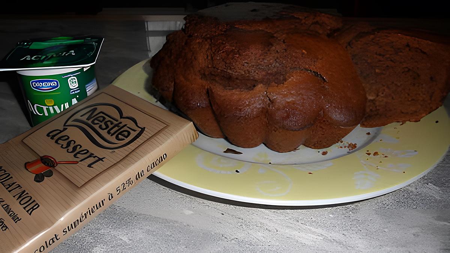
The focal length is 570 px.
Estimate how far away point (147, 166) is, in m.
0.434
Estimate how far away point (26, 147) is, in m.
0.446
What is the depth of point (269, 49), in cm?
45.7
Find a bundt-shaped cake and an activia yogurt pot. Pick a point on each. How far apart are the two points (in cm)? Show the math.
Bundt-shaped cake: pixel (261, 80), depth ≈ 45.7 cm
Activia yogurt pot: pixel (56, 89), depth ≈ 48.9 cm
Gap across the image ≈ 17.4 cm
Depth gap = 48.9 − 45.7 = 3.2 cm
Straight-line distance = √(gap across the image² + depth gap²) = √(17.4² + 3.2²) = 17.7 cm
